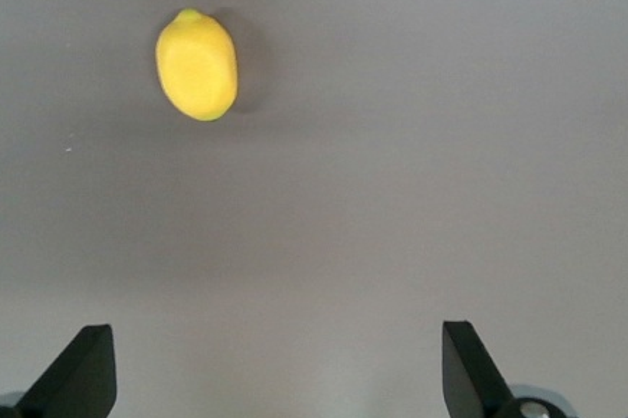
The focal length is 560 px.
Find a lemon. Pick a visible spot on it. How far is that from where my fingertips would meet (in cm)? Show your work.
Where the fingertips would meet: pixel (278, 332), depth ≈ 16.4 cm
Lemon: pixel (194, 49), depth ≈ 43.3 cm
Ahead = object depth - fingertip depth = 43.3 - 16.4 = 26.9 cm
Right of the fingertips ≈ -8.3 cm
Down from the fingertips ≈ -12.2 cm
Straight-line distance = √(ahead² + right² + down²) = √(26.9² + (-8.3)² + (-12.2)²) = 30.7 cm
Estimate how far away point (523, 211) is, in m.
0.531
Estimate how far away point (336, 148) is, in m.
0.511
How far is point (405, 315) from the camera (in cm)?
57.2
